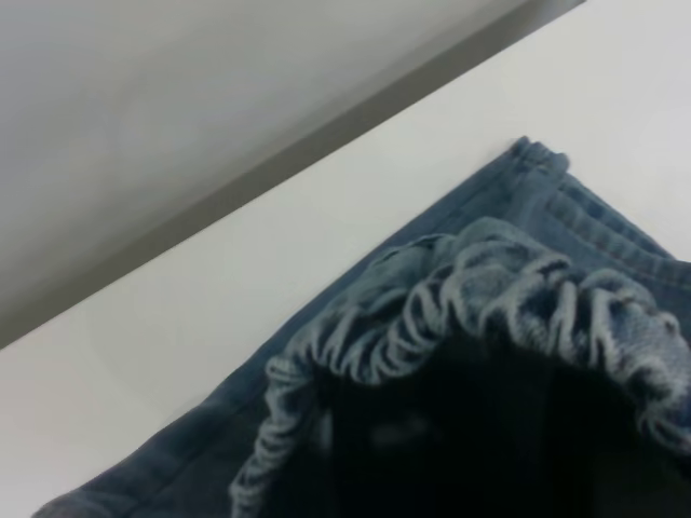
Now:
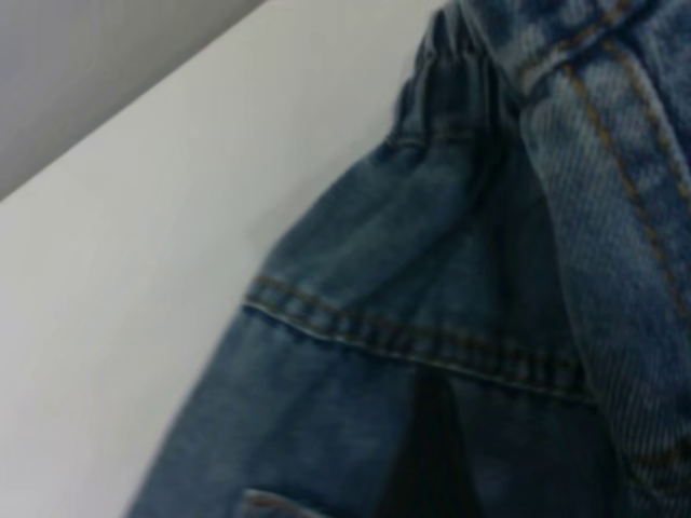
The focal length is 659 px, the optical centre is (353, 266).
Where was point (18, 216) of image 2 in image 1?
[210, 287]
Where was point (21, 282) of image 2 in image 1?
[218, 326]
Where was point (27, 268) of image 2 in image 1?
[221, 318]
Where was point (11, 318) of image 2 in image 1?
[214, 346]
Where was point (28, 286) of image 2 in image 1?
[223, 329]
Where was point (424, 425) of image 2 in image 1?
on the gripper
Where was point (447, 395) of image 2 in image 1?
on the gripper
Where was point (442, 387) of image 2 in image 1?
on the gripper
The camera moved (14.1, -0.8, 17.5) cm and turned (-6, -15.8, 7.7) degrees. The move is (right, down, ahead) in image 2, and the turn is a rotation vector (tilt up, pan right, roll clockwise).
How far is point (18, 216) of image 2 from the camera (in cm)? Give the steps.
In image 1: (210, 287)
Lens distortion: small
Without the rotation = (210, 287) rotated by (6, 15.8, -7.7) degrees = (393, 224)
Disparity in x = 393 - 18 = 375 px
Pixels from centre = 393 - 353 = 40 px
Depth = (focal length * move right - pixels from centre * move ahead) / disparity = (659 * 14.1 - 40 * 17.5) / 375 = (9291.9 - 700) / 375 = 8591.9 / 375 = 22.9 cm
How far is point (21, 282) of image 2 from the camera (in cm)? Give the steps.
In image 1: (218, 326)
Lens distortion: small
Without the rotation = (218, 326) rotated by (6, 15.8, -7.7) degrees = (406, 261)
Disparity in x = 406 - 21 = 385 px
Pixels from centre = 406 - 353 = 53 px
Depth = (focal length * move right - pixels from centre * move ahead) / disparity = (659 * 14.1 - 53 * 17.5) / 385 = (9291.9 - 927.5) / 385 = 8364.4 / 385 = 21.7 cm
